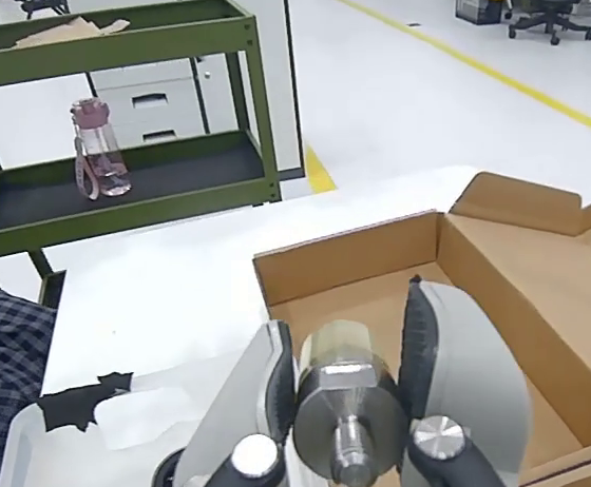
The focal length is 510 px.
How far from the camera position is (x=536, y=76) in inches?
121.57

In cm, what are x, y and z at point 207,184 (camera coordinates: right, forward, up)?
(-20.6, 121.6, 12.6)

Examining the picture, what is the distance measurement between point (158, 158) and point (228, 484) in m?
1.341

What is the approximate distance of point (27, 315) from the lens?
74.8 cm

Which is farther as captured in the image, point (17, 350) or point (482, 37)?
point (482, 37)

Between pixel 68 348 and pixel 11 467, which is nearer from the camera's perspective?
pixel 11 467

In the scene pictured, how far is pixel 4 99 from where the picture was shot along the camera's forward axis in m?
3.468

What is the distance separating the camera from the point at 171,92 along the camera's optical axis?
6.284 feet

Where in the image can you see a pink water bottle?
(91,151)

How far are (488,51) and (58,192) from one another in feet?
10.653

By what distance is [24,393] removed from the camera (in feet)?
2.197

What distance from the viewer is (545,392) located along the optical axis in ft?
1.291

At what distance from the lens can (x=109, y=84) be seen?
1875 mm

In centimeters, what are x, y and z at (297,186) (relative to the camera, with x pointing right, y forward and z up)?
(-0.8, 217.5, 22.8)

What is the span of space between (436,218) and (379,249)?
7.2 cm

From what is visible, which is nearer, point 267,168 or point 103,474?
point 103,474

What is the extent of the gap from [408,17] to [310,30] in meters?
0.909

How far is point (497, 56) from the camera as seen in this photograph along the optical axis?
11.498ft
